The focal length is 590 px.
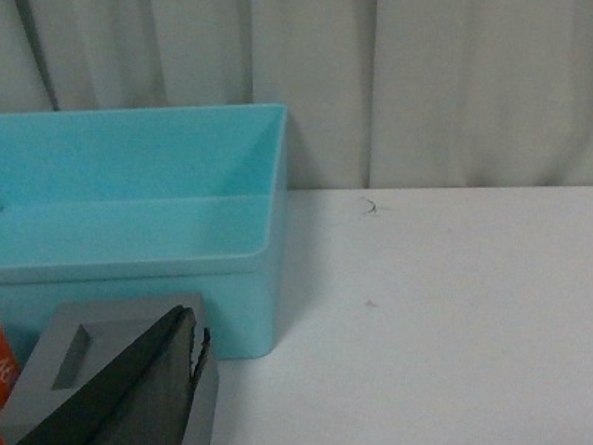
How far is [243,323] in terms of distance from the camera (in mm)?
420

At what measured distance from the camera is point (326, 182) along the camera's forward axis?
2.064 ft

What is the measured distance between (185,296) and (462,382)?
0.656 feet

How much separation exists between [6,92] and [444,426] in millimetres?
497

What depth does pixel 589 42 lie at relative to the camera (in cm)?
50.8

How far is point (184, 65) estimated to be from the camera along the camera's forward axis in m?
0.555

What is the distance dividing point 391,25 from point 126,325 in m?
0.326

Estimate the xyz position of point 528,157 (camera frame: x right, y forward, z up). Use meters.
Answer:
(0.243, 0.593, 0.068)

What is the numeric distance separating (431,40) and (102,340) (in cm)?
35.9

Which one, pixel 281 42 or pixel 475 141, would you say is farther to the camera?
pixel 475 141

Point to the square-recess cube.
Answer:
(55,398)

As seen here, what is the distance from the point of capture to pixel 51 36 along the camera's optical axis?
0.564m

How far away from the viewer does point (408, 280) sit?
50.4 centimetres

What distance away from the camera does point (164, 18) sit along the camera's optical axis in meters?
0.525

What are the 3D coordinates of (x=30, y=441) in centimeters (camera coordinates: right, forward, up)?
(-3.1, 7.5, -2.6)

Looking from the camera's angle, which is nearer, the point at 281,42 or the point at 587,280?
the point at 587,280

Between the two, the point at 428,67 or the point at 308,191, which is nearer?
the point at 428,67

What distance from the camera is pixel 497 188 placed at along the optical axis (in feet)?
2.008
